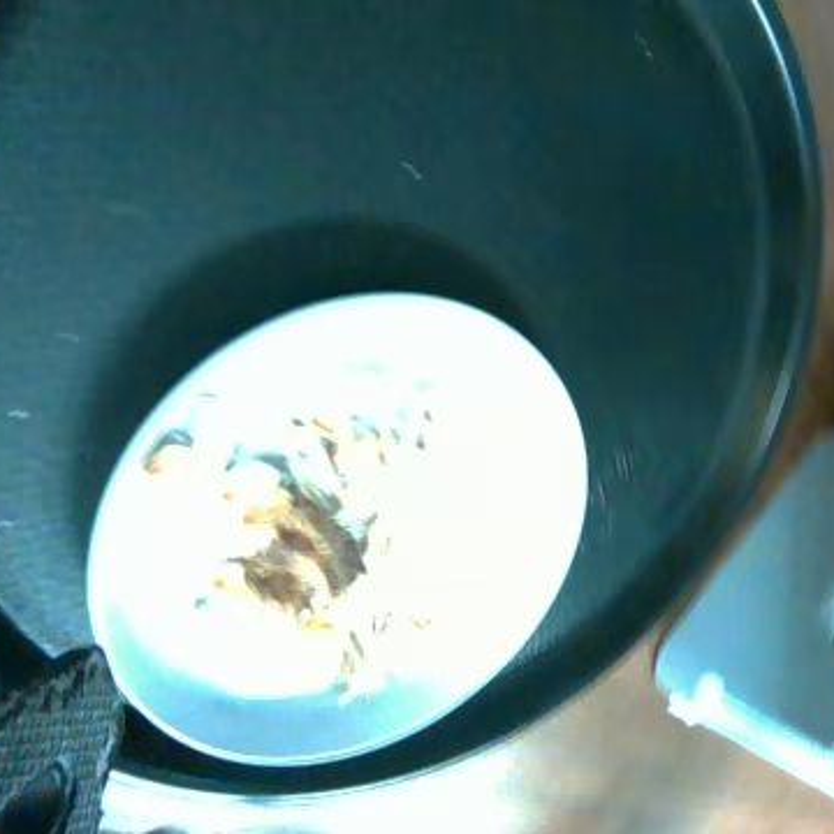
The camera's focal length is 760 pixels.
Prompt: left/right distance from the fingertips to the shallow black tray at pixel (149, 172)
Answer in a sentence.
Response: I'd say 9.6 centimeters left.

Prompt: By how much should the gripper move forward to bring its tips level with the shallow black tray? Tell me briefly.
Response: About 15.1 centimeters, forward only.

